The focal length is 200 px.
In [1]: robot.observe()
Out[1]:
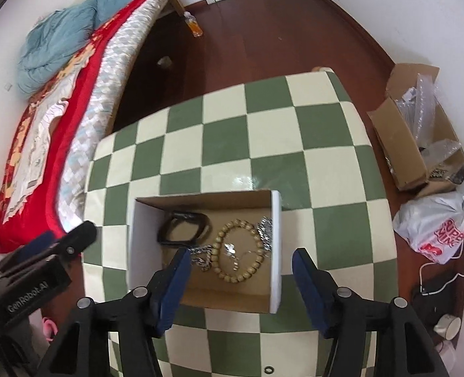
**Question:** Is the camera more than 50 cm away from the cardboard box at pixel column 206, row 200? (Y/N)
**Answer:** N.

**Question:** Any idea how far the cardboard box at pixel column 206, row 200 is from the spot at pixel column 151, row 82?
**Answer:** Around 128 cm, point to point.

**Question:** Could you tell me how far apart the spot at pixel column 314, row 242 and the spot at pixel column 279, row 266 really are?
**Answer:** Looks like 7 cm.

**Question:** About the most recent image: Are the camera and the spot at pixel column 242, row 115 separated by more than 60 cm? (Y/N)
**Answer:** N.

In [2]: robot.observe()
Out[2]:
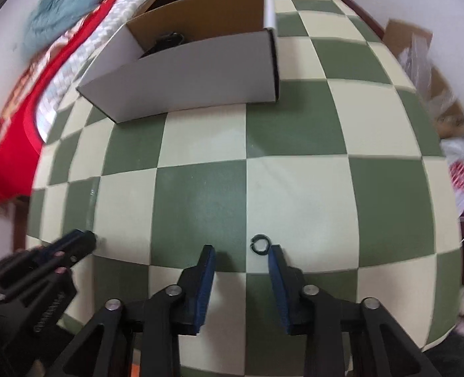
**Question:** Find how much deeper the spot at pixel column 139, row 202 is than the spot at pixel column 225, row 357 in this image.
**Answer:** My estimate is 5 cm.

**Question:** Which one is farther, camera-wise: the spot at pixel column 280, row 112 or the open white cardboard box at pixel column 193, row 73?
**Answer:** It's the spot at pixel column 280, row 112.

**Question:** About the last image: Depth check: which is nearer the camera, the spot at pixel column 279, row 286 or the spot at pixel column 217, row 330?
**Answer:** The spot at pixel column 279, row 286 is closer to the camera.

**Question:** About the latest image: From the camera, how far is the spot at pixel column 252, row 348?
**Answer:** It's about 11 cm away.

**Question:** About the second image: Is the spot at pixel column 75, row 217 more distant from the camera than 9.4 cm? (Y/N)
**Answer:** Y.

